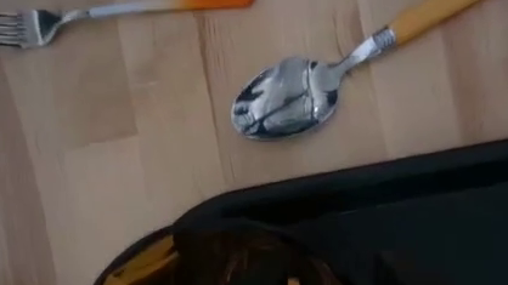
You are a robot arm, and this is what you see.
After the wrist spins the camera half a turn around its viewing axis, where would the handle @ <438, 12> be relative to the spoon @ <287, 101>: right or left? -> Left.
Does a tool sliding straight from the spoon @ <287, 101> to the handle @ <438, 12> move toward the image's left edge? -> No.
